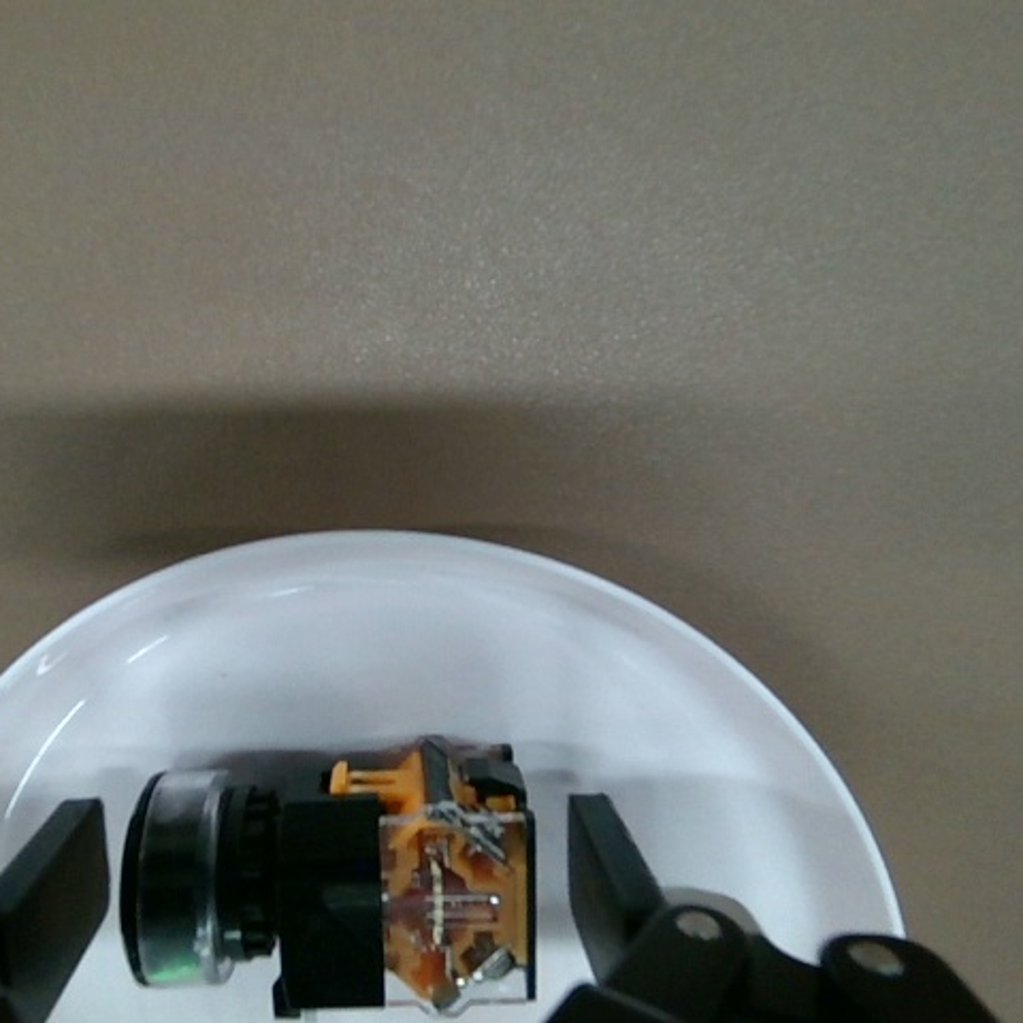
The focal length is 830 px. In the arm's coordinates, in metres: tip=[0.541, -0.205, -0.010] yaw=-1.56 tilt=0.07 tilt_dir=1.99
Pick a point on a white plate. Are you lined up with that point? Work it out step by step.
White plate: at (327, 640)
Going straight down, the gripper lands at: (336, 815)
Gap right in the image ~ 0.000 m
Gap up in the image ~ 0.038 m
Image right, in the arm's axes = (cos(yaw), sin(yaw)) = (cos(-1.56), sin(-1.56)) = (0.011, -1.000)
Image up, in the arm's axes = (-sin(yaw), cos(yaw)) = (1.000, 0.011)
Move = gap right * image right + gap up * image up = 0.000 * (0.011, -1.000) + 0.038 * (1.000, 0.011) = (0.038, 0.000) m
Goal = tip + move = (0.541, -0.205) + (0.038, 0.000) = (0.579, -0.205) m
Length of the move = sqrt(0.038**2 + 0.000**2) = 0.038 m
Lined up (within 0.02 m)? 0.038 >= 0.02, so no
